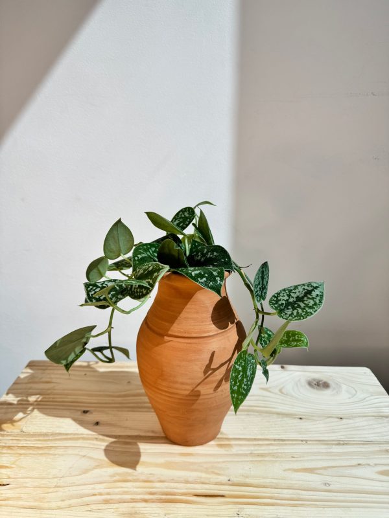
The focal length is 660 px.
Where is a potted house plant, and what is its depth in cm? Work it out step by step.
Pixel: (187, 322)
Endpoints: (104, 254), (267, 378)
Size in the image = sqrt((267 - 104)^2 + (378 - 254)^2) = 205 px
Actual size: about 26.5 cm
Distance = focal length * actual size / size in the image = 660 * 26.5 / 205 = 85.3 cm
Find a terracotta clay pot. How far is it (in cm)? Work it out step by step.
Pixel: (188, 358)
Endpoints: (185, 276), (190, 445)
Size in the image = sqrt((190 - 185)^2 + (445 - 276)^2) = 169 px
Actual size: about 21.9 cm
Distance = focal length * actual size / size in the image = 660 * 21.9 / 169 = 85.5 cm
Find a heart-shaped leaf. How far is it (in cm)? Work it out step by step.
Pixel: (242, 377)
Endpoints: (235, 412), (246, 351)
Size in the image = sqrt((246 - 235)^2 + (412 - 351)^2) = 62 px
Actual size: about 7.6 cm
Distance = focal length * actual size / size in the image = 660 * 7.6 / 62 = 80.9 cm
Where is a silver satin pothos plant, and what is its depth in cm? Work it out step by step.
Pixel: (200, 271)
Endpoints: (87, 275), (313, 314)
Size in the image = sqrt((313 - 87)^2 + (314 - 275)^2) = 229 px
Actual size: about 29.3 cm
Distance = focal length * actual size / size in the image = 660 * 29.3 / 229 = 84.4 cm
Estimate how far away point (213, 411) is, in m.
0.877
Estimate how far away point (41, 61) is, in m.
1.133
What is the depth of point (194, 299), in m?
0.852
